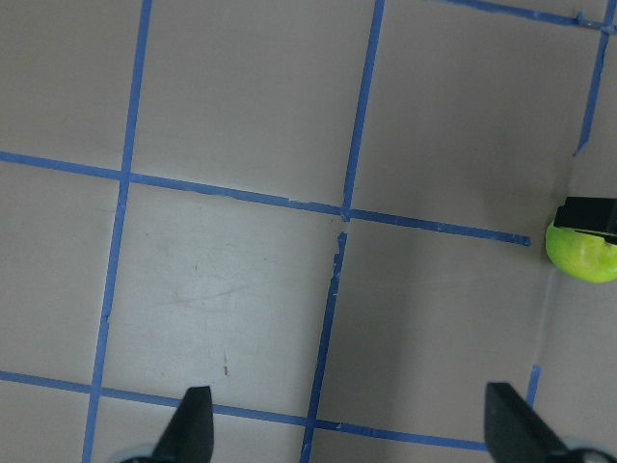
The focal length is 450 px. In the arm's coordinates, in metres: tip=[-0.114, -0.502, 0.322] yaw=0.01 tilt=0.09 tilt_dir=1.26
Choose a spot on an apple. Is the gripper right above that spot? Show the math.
Apple: pixel (581, 255)
Spot straight below the gripper: (316, 277)
Error right in the picture: about 0.255 m
Error up in the picture: about 0.024 m
Picture right, in the arm's axes = (cos(yaw), sin(yaw)) = (cos(0.01), sin(0.01)) = (1.000, 0.010)
Picture up, in the arm's axes = (-sin(yaw), cos(yaw)) = (-0.010, 1.000)
Move = error right * picture right + error up * picture up = 0.255 * (1.000, 0.010) + 0.024 * (-0.010, 1.000) = (0.255, 0.027) m
Goal = tip + move = (-0.114, -0.502) + (0.255, 0.027) = (0.141, -0.475) m
Length of the move = sqrt(0.255^2 + 0.027^2) = 0.256 m
Lined up (within 0.02 m)? 0.256 >= 0.02, so no
